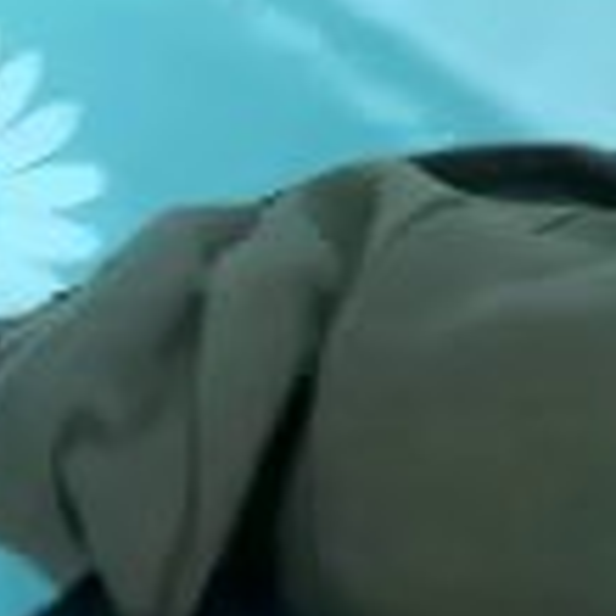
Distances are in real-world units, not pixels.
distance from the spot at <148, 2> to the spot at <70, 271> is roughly 9 cm
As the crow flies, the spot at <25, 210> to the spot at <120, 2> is 7 cm.
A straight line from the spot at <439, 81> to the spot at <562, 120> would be 4 cm long.
